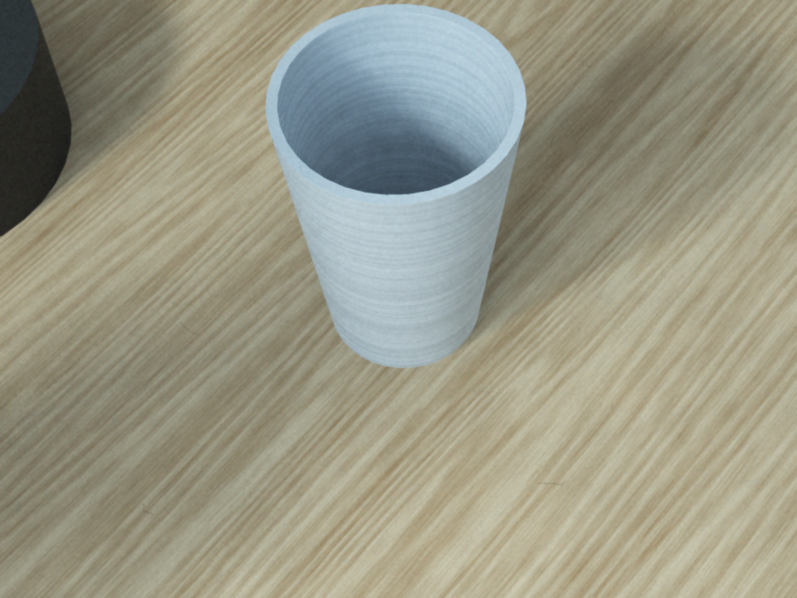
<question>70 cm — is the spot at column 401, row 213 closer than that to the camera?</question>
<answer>Yes.</answer>
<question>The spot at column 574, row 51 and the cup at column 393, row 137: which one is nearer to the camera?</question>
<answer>The cup at column 393, row 137.</answer>
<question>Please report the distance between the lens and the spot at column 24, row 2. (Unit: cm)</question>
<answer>47 cm.</answer>
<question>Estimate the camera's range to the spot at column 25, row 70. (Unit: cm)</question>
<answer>45 cm.</answer>
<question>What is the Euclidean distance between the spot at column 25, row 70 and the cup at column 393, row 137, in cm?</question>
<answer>12 cm.</answer>
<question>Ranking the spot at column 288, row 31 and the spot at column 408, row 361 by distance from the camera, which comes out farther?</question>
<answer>The spot at column 288, row 31.</answer>
